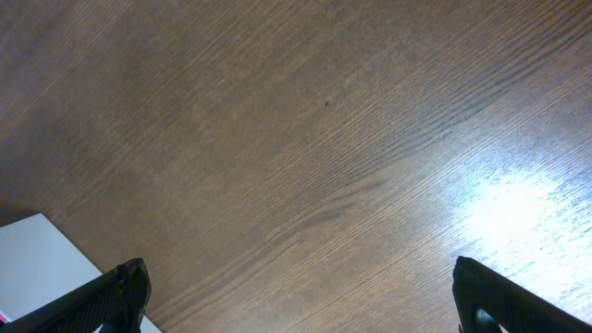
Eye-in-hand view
<question>Under 10 centimeters from the camera, the point at (506, 119)?
[A] No [B] Yes</question>
<answer>A</answer>
<question>So how far away from us is the point at (377, 189) in this picture?
[A] 52.7 centimeters [B] 96.9 centimeters [C] 15.6 centimeters [D] 28.7 centimeters</question>
<answer>D</answer>
<question>Depth reading at the point at (219, 215)?
[A] 30.4 centimeters [B] 16.2 centimeters</question>
<answer>A</answer>
<question>The point at (556, 248) to the point at (281, 81), how far?
[A] 11.6 centimeters [B] 30.6 centimeters [C] 18.9 centimeters</question>
<answer>B</answer>
<question>Estimate how far from the lens the point at (69, 191) is.
[A] 58.7 centimeters [B] 110.5 centimeters [C] 16.6 centimeters [D] 31.2 centimeters</question>
<answer>D</answer>
<question>How far is the point at (293, 99) from where the picture was taken?
[A] 48.1 centimeters [B] 83.2 centimeters [C] 27.8 centimeters [D] 16.1 centimeters</question>
<answer>C</answer>
